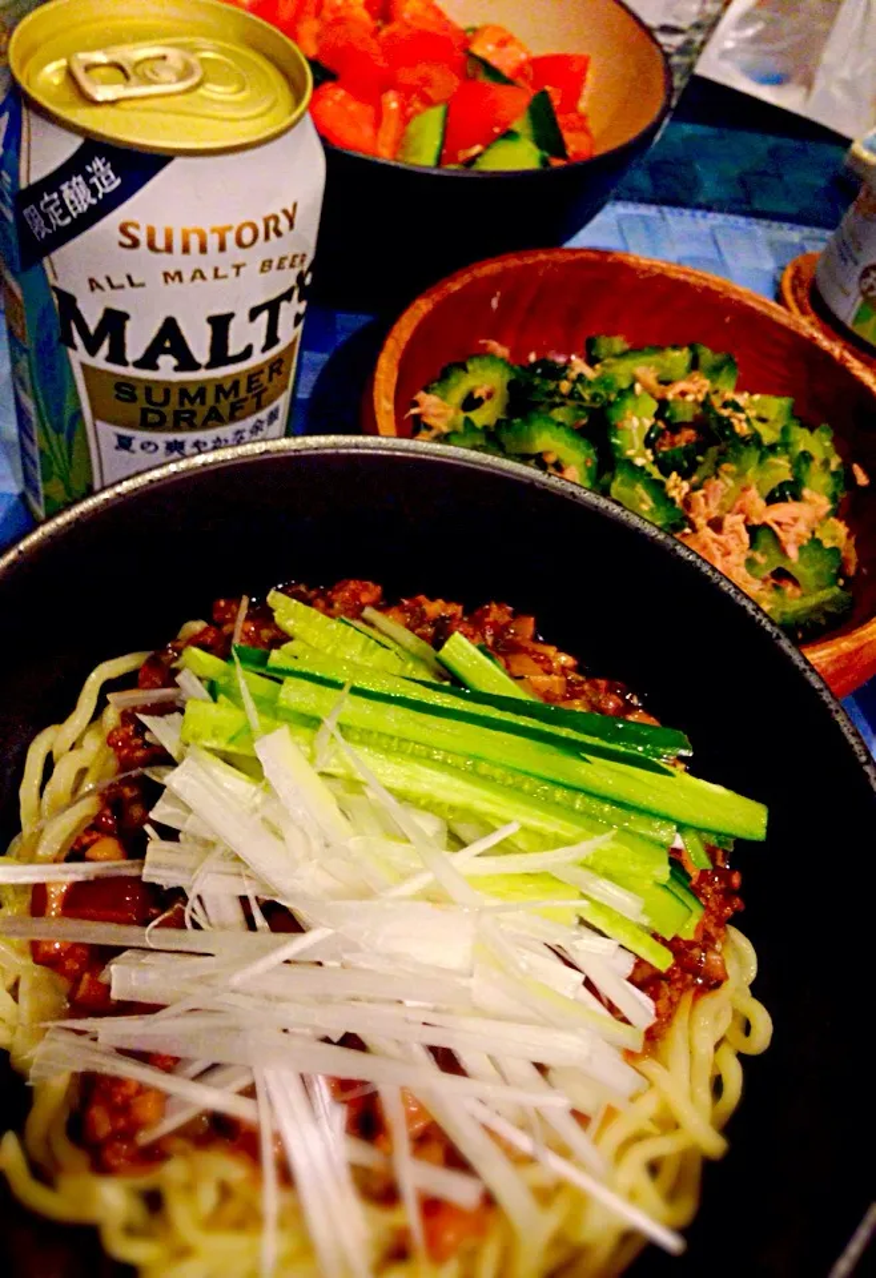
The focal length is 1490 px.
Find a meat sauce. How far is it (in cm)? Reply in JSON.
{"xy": [149, 905], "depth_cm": 26.7}
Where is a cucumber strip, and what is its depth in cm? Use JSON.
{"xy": [442, 788], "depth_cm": 26.6}
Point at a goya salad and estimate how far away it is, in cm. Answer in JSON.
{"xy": [671, 457], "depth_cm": 40.3}
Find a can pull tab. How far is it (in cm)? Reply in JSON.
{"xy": [136, 72], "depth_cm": 28.9}
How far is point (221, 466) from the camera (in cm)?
28.1
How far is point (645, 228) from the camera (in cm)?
52.3
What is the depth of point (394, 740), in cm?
26.8
